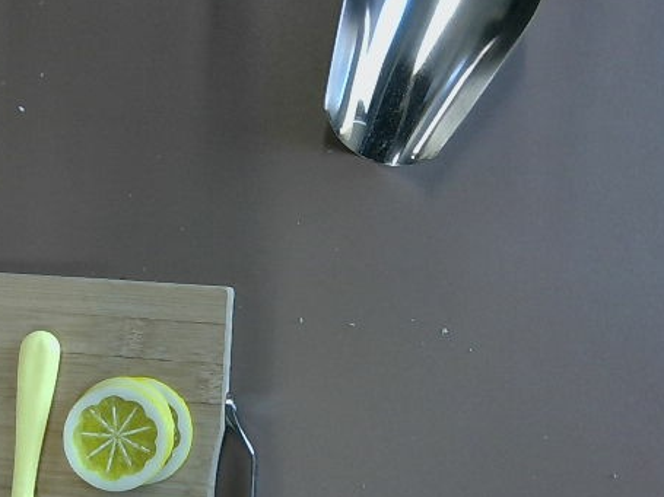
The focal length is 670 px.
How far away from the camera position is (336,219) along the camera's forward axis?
385 mm

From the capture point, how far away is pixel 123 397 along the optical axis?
353mm

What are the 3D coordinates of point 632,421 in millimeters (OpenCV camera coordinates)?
(165, 96, 380)

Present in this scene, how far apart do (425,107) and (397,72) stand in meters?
0.024

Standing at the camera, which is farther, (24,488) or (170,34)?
(170,34)

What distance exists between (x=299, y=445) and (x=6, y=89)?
0.270 metres

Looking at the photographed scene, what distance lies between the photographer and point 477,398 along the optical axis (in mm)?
381

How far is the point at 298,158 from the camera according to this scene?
38.7 cm

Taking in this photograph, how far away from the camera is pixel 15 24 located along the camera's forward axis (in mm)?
391

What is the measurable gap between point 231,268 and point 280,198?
1.94 inches

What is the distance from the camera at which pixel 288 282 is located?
38.4cm

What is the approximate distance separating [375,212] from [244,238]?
7.6 cm

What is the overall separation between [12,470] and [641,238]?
372 millimetres

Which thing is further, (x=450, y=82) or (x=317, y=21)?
(x=317, y=21)

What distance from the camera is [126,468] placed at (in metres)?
0.351

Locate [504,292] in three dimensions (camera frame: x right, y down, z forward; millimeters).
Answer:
(96, 25, 383)

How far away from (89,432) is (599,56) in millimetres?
347

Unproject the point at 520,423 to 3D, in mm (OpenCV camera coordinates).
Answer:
(104, 97, 380)

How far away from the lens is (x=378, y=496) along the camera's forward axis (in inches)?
14.93

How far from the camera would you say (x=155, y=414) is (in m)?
0.352
